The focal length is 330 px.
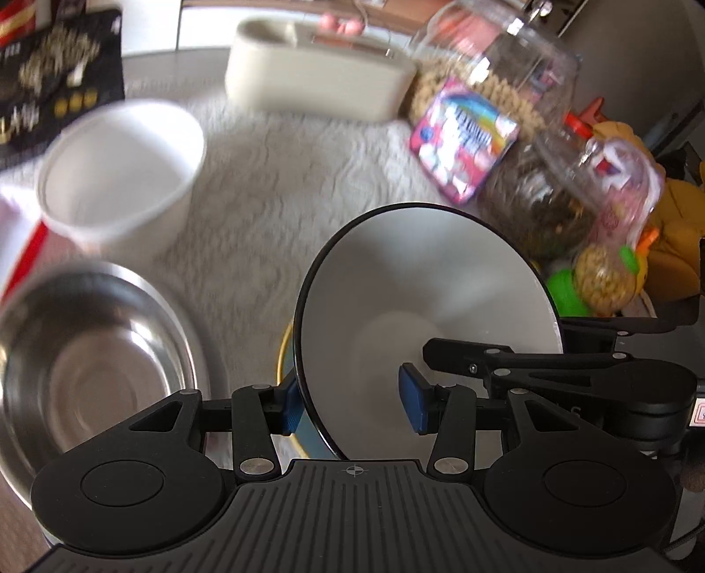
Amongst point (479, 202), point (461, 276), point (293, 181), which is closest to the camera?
point (461, 276)

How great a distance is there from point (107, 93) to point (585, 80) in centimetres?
343.6

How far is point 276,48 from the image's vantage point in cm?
28.5

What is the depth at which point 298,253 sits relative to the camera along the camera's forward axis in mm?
294

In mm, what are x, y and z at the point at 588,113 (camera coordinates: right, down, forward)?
(2270, -1713, 2220)

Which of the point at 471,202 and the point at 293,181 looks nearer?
the point at 293,181

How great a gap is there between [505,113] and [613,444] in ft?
1.262

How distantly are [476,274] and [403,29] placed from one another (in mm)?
1795

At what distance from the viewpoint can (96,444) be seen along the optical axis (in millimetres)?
54

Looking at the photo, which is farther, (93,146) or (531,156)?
(531,156)

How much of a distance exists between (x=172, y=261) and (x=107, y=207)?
3.84 inches

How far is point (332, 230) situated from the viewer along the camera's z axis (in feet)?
1.047

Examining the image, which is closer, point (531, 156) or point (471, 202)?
point (531, 156)

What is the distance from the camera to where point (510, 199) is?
0.349 meters

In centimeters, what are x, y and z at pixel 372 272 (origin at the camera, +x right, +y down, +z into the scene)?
(1.0, -0.9, 16.1)

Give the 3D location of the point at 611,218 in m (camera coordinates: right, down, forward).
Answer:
(0.340, -0.094, 0.327)

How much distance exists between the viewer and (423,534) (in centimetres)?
4.2

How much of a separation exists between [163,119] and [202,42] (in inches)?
55.86

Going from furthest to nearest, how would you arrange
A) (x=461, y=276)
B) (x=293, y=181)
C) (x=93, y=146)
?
(x=293, y=181)
(x=93, y=146)
(x=461, y=276)

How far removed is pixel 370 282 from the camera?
162 millimetres

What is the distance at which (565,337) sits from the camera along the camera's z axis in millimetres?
153

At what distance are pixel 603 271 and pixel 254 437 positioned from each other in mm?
381

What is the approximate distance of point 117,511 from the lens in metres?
0.038
